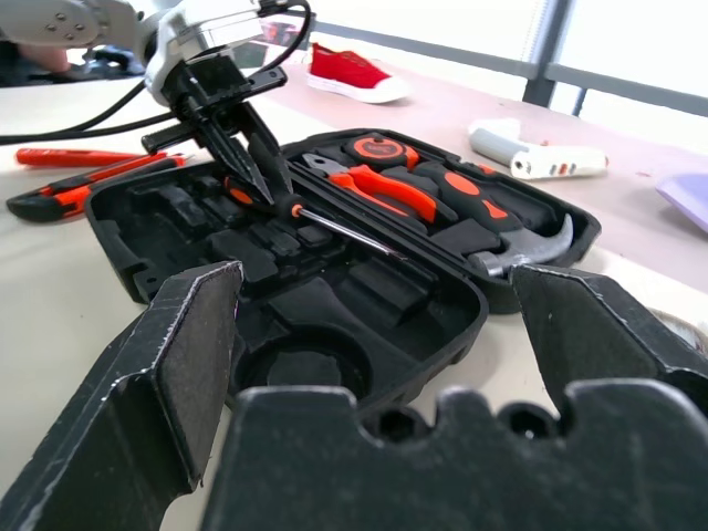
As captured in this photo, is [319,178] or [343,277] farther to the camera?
[319,178]

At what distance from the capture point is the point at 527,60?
77.9cm

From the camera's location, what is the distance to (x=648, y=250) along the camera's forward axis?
1.102 ft

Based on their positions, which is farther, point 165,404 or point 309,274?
point 309,274

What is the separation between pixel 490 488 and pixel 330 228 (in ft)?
0.79

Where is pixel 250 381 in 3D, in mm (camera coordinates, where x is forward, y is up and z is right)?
(189, -51, -43)

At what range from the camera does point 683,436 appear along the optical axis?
4.6 centimetres

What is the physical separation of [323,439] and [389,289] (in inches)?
7.75

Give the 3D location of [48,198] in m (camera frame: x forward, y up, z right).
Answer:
(0.306, 0.048, -0.215)

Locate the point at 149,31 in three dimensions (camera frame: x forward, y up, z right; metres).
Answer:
(0.274, 0.150, -0.127)

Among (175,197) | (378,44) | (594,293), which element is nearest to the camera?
(594,293)

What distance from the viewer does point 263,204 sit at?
0.973ft

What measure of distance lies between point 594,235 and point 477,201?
0.273 feet

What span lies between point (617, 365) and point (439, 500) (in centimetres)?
4.1

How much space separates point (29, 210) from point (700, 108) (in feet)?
2.73

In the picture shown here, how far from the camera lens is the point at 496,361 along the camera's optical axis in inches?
8.75

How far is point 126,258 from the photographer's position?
9.23 inches

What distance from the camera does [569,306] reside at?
0.254ft

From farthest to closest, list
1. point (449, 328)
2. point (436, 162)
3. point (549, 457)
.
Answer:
point (436, 162), point (449, 328), point (549, 457)

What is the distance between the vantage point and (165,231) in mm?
289

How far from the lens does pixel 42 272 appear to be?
0.871 ft

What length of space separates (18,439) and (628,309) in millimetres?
218

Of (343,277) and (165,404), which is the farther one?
(343,277)
